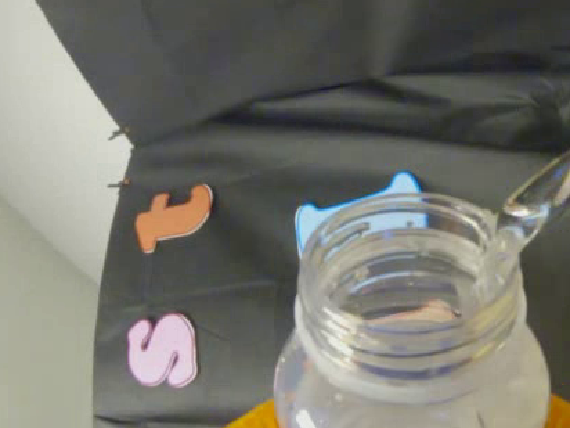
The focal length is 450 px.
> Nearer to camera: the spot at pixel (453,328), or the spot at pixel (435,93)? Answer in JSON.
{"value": "spot at pixel (453,328)"}
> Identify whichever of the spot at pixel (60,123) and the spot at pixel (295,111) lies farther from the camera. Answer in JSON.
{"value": "spot at pixel (60,123)"}
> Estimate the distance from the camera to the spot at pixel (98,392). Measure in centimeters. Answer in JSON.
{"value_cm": 102.8}
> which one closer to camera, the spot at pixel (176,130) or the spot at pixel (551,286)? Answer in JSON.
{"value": "spot at pixel (551,286)"}
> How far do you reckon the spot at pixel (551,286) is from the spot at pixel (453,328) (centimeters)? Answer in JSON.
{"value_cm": 65.6}
